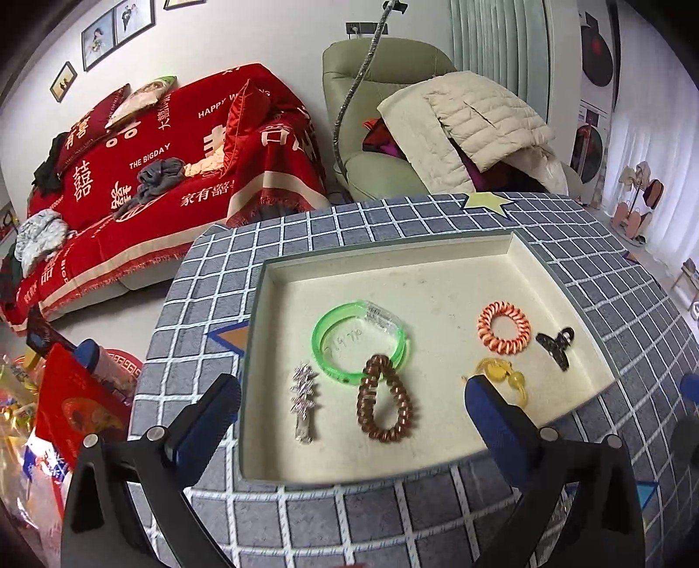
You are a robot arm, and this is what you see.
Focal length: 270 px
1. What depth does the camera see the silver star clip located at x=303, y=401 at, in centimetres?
18.5 cm
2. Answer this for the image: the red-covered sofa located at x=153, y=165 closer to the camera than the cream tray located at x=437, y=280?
no
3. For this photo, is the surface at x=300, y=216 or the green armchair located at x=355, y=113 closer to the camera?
the surface at x=300, y=216
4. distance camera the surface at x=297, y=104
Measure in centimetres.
116.6 cm
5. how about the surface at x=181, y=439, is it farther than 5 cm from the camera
yes
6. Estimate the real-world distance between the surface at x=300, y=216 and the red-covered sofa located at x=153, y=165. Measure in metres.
1.152 m
